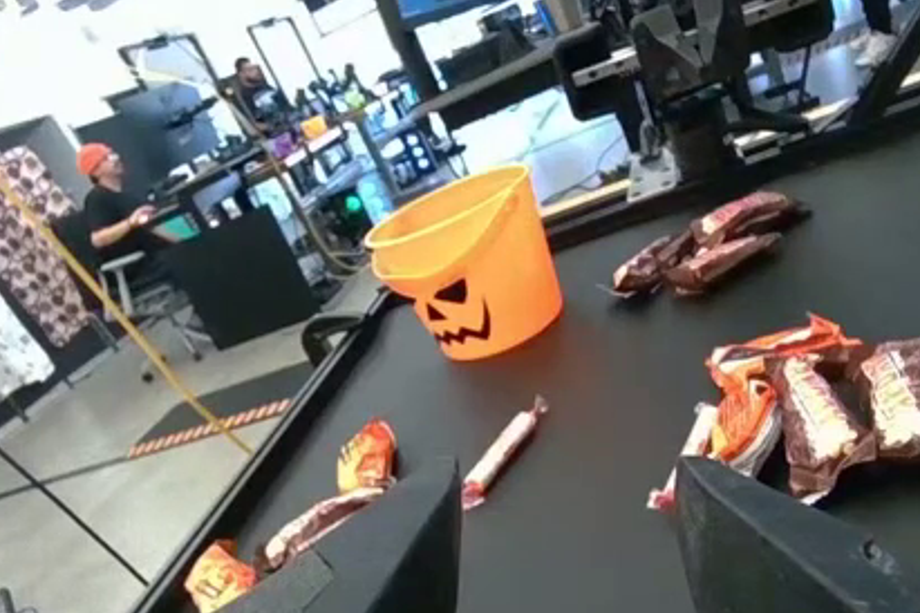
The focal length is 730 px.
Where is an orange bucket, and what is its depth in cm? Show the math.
Location: (457, 249)
Edges: (400, 293), (547, 244)
Apparent size = √((547 - 400)² + (293 - 244)²) = 155 px
True size ≈ 12.2 cm
Distance = focal length · true size / apparent size = 730 · 12.2 / 155 = 57.5 cm
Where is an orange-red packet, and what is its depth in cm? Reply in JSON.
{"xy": [220, 576], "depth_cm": 42.3}
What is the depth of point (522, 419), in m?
0.453
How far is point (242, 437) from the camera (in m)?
3.158
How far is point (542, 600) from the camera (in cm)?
32.4
